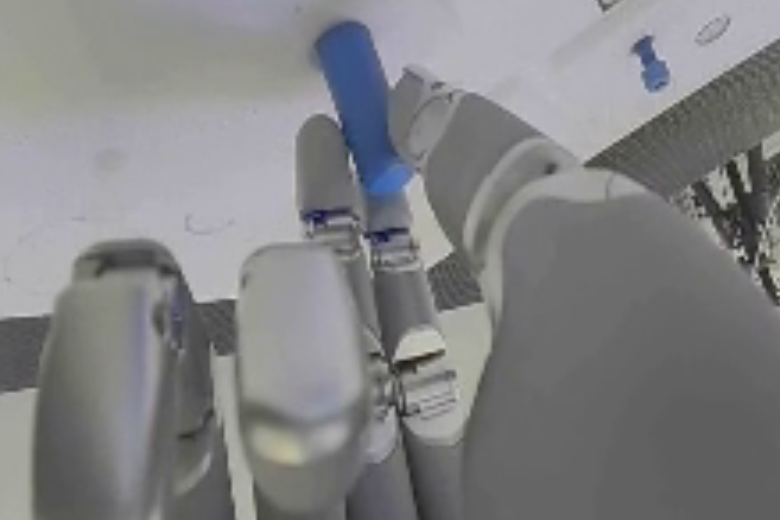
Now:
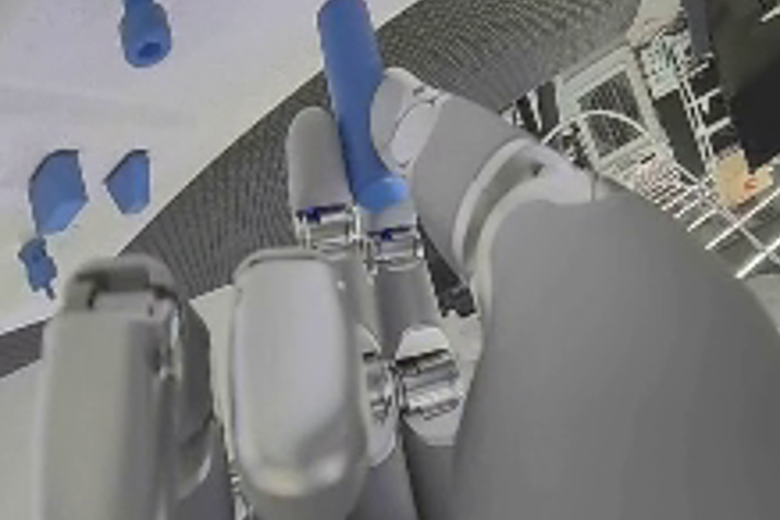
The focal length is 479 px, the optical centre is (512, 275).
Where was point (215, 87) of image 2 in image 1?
[615, 112]
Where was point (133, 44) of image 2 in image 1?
[652, 71]
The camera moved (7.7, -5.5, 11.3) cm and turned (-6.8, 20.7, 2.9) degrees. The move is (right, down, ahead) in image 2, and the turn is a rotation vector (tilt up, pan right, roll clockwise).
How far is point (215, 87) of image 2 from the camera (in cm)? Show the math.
Same point in image 1: (615, 112)
Lens distortion: too large to triangulate
Depth by eye ≈ 16.8 cm
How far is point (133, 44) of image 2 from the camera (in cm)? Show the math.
Same point in image 1: (652, 71)
Lens distortion: too large to triangulate
Depth by eye ≈ 9.0 cm
